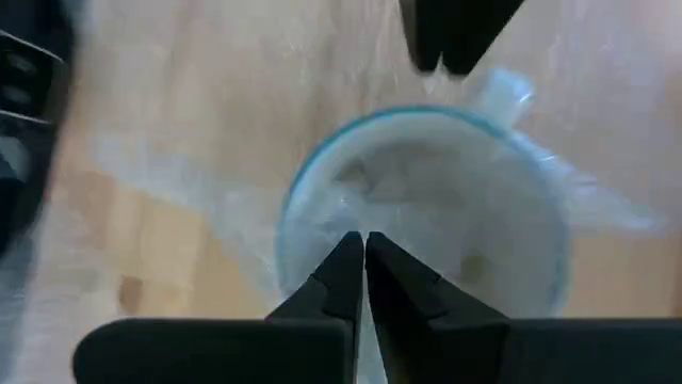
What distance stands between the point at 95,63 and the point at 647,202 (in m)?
0.28

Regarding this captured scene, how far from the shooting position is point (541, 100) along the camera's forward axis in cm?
16.5

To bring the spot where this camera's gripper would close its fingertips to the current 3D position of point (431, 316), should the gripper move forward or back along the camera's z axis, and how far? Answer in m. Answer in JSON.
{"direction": "back", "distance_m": 0.051}

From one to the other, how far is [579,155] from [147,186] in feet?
0.70

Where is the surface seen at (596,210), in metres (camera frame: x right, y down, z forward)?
(0.123, 0.008, 0.165)

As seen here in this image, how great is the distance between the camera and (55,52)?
0.18 m

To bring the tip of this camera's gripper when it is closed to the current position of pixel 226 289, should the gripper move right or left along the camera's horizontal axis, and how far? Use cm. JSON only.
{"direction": "left", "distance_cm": 6.9}

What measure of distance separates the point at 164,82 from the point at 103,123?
38 mm

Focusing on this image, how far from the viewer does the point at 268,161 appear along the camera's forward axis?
0.572ft

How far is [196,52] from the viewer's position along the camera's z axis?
17.6 centimetres

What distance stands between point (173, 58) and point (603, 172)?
0.726 feet

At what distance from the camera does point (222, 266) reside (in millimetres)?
176

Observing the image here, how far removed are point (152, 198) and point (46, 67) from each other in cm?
8.7

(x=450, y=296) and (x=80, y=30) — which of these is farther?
(x=80, y=30)

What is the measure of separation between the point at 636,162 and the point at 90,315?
0.28 meters

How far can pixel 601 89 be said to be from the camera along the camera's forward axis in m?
0.16

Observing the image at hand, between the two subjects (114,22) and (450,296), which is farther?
(114,22)

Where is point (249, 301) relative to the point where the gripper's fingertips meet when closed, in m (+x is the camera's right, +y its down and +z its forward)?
(-0.057, 0.036, 0.067)

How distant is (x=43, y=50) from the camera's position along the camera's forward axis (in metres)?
0.17

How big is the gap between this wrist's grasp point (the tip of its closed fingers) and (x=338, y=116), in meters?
0.09

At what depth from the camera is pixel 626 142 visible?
16.3cm

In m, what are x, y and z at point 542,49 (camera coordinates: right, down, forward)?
(0.097, -0.069, 0.164)

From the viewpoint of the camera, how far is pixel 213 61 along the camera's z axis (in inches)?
6.92

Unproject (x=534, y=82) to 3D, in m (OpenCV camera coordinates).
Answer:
(0.093, -0.053, 0.165)

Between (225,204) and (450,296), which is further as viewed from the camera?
(225,204)
